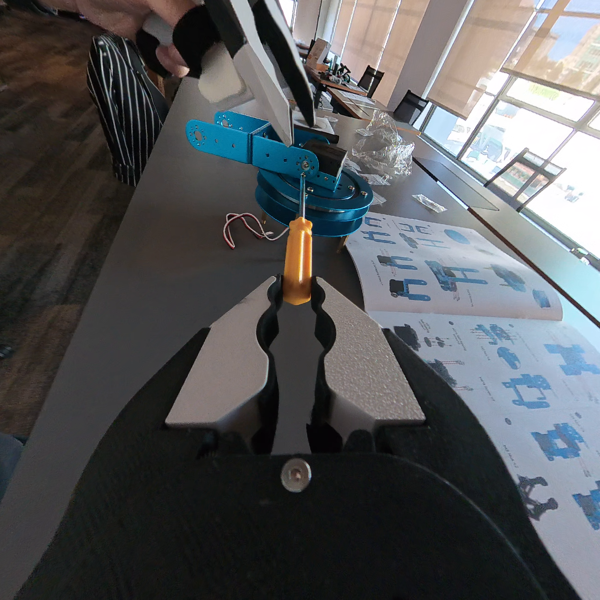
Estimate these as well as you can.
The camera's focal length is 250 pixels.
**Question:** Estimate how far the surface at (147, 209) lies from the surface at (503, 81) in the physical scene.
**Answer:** Roughly 5028 mm

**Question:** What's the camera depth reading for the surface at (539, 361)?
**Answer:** Roughly 262 mm

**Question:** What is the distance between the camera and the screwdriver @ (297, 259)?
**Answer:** Roughly 146 mm

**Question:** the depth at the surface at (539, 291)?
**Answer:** Roughly 331 mm

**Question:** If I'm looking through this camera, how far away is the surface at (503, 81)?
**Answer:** Roughly 3325 mm

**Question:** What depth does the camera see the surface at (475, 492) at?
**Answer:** Roughly 51 mm

